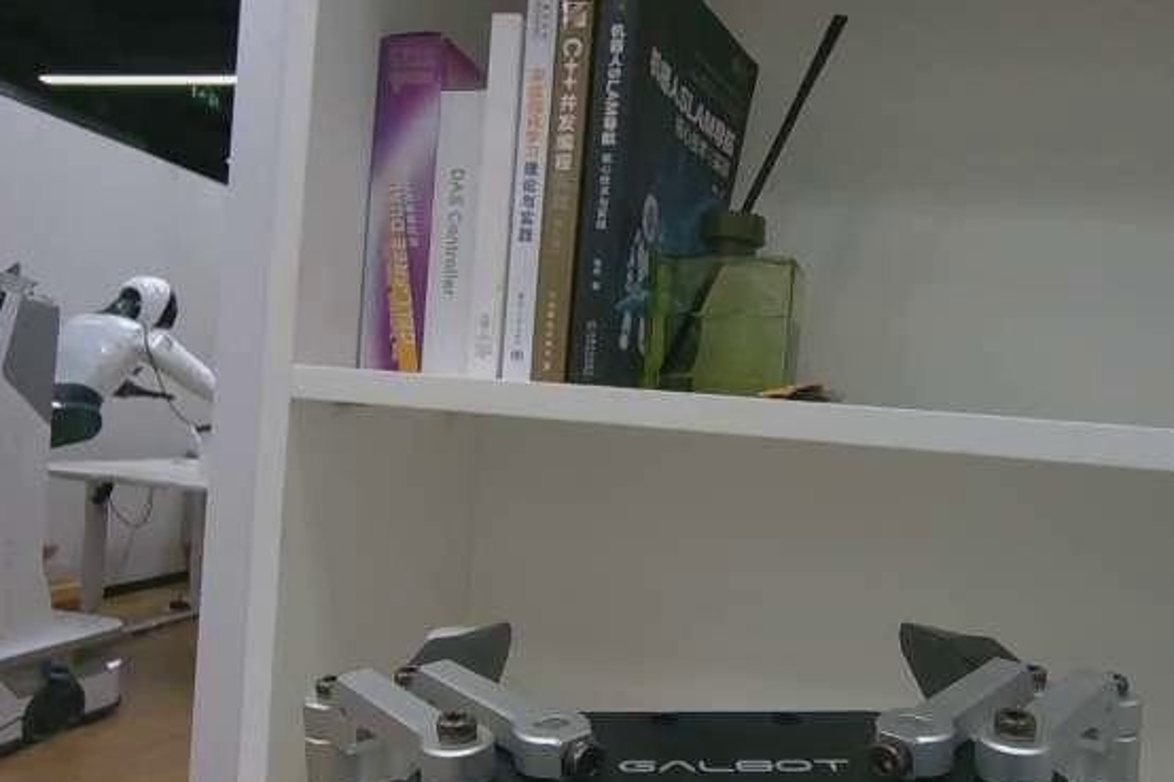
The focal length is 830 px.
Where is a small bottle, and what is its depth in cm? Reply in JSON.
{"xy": [725, 314], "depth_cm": 50.1}
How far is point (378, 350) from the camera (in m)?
0.493
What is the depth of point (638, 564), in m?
0.639
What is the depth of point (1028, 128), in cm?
57.5
